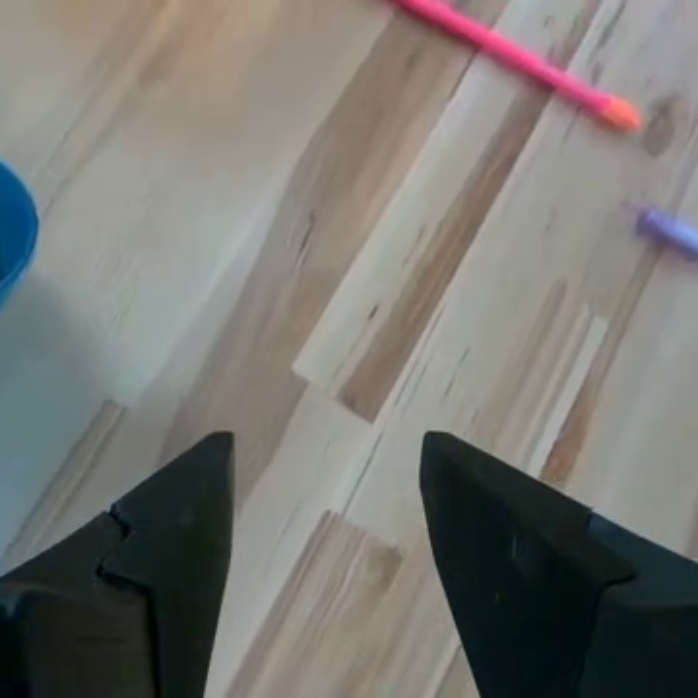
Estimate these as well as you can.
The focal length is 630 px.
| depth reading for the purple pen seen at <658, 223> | 323 mm. |
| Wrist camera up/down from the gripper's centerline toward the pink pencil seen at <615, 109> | Up. |
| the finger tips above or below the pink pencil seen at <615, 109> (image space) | Below. |
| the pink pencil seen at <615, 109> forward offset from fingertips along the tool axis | 241 mm. |
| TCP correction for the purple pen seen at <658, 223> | 184 mm to the right, 9 mm up. |
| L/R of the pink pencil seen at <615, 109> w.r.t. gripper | Right. |
